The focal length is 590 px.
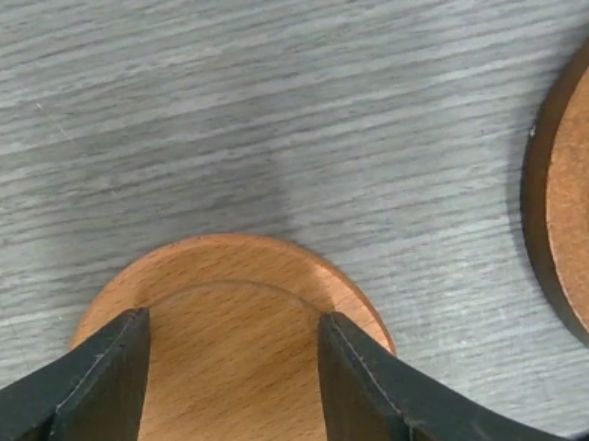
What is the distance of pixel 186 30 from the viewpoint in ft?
0.49

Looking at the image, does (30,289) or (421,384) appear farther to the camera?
(30,289)

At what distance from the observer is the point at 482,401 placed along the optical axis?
163mm

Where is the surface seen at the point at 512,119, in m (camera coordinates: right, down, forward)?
(0.055, -0.025, 0.157)

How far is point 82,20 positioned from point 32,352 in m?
0.09

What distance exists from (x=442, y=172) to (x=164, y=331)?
0.08m

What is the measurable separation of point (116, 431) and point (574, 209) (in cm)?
11.5

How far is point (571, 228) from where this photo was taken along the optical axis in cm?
14.7

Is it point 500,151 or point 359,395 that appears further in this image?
point 500,151

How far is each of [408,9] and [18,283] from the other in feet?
0.40

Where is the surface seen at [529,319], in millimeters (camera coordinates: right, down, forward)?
(62, 27, 162)

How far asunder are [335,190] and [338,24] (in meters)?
0.04

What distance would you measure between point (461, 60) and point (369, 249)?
52 millimetres

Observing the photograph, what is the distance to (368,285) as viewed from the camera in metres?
0.16

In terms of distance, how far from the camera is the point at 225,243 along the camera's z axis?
14.5 cm

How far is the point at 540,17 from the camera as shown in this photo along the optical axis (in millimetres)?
155

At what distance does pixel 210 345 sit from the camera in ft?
0.48

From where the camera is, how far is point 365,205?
15.6 centimetres

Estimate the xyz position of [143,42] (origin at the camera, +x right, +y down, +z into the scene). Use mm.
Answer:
(-38, -44, 148)

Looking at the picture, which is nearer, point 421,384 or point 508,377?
point 421,384

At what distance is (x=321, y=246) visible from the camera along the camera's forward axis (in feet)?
0.51
